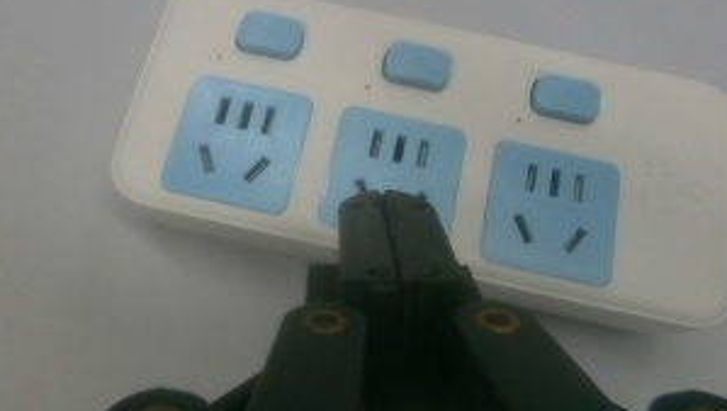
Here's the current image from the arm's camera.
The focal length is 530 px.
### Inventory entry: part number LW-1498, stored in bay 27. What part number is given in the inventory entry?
The part number is LW-1498.

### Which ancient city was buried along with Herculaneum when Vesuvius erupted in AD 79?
Pompeii was buried along with Herculaneum.

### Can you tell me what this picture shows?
It shows a dark gripper with its jaws closed in front of a white power strip with blue sockets and switches.

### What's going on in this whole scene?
A white power strip with blue socket panels and matching switches lies at a slight angle on a plain greyish surface. A dark gripper reaches in from the bottom, its closed jaws partly covering the middle socket. Nothing is plugged in, and the image is a little soft and dim.

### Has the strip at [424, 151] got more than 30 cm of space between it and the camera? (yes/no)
No.

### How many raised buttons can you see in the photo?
There are three raised buttons.

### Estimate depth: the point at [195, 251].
~16 cm.

